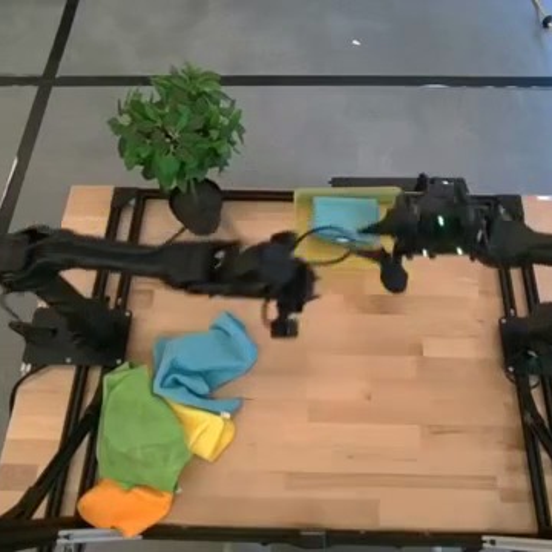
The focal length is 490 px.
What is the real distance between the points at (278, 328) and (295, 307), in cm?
4.6
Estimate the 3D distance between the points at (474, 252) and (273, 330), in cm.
34.6
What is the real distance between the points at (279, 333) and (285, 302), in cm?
5.3
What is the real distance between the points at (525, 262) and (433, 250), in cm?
14.4
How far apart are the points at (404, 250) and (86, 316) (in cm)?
58.3
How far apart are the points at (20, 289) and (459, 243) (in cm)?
66.8
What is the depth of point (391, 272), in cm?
81.4
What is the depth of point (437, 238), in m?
0.812
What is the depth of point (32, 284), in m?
0.679
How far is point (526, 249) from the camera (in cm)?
74.1
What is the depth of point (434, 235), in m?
0.815
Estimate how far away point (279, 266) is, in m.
0.702
